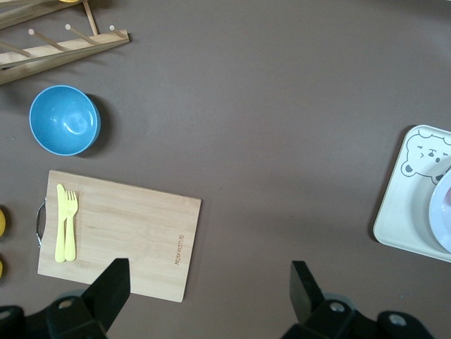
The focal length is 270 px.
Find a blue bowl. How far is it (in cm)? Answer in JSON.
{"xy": [65, 118], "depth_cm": 56.2}
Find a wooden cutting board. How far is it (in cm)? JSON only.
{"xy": [138, 224], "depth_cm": 58.8}
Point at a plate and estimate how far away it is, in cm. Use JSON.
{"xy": [440, 199], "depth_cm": 58.4}
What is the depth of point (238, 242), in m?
0.60
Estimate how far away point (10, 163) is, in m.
0.59
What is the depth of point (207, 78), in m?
0.57
